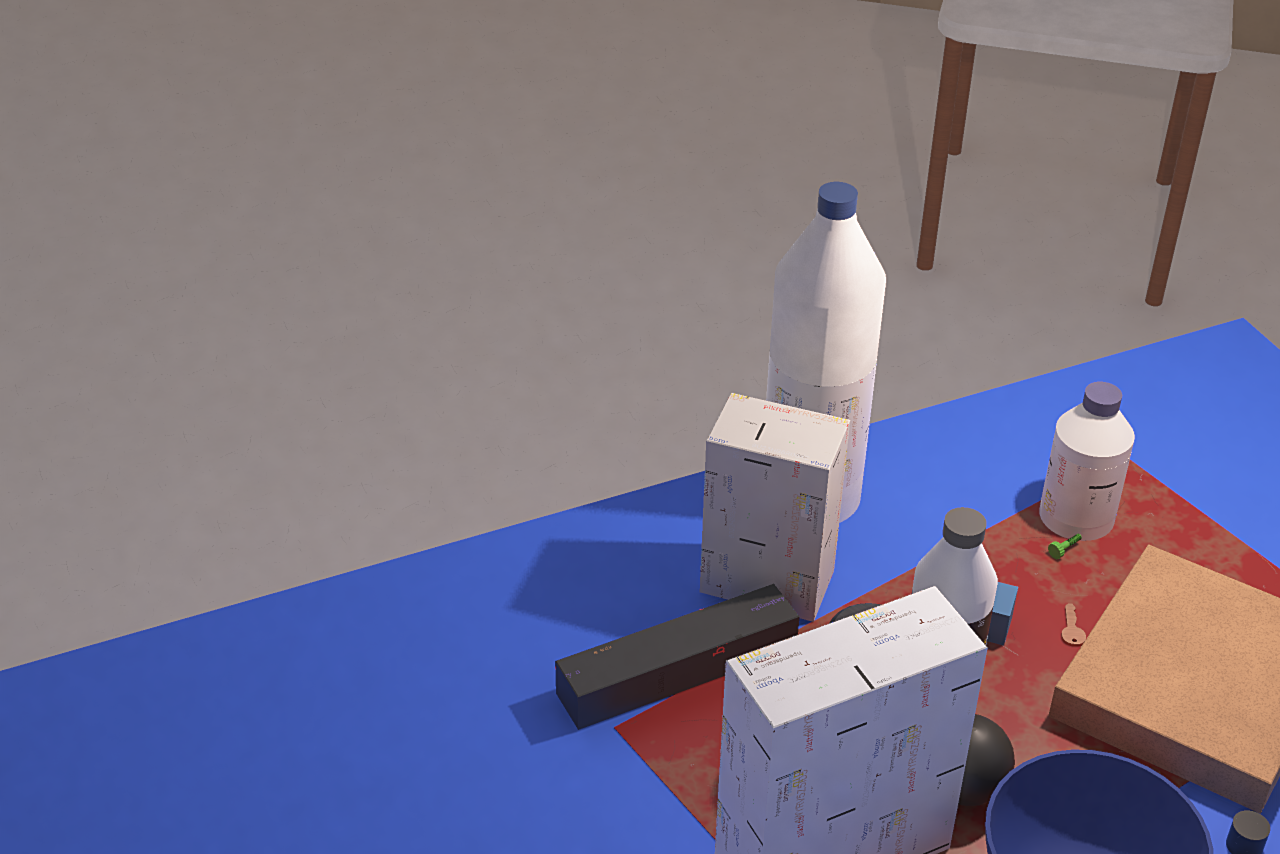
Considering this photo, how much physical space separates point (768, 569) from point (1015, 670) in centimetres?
21.0

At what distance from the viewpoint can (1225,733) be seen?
137.4 centimetres

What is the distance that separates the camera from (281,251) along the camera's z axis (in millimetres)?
3157

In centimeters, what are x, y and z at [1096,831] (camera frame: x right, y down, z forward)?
(32.7, 29.0, 133.3)

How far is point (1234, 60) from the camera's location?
3.700 m

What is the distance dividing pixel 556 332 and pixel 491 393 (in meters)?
0.184

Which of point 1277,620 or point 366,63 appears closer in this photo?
point 1277,620

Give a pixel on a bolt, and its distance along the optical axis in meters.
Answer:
(1059, 548), 1.556 meters

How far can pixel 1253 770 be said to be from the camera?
1.348 meters

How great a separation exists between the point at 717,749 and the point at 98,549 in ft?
4.746

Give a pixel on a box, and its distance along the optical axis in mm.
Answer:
(670,655), 1424 mm

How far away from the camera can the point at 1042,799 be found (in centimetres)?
133.1

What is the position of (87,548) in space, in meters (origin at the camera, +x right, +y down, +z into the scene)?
(-0.772, 0.170, 2.597)

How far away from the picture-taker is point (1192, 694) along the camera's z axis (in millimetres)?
1403

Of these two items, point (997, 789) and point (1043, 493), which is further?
point (1043, 493)

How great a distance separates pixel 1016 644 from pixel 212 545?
1.434 meters

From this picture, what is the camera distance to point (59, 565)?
257.1 centimetres

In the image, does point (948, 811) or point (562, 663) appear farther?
point (562, 663)

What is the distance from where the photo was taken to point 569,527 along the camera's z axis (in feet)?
5.217
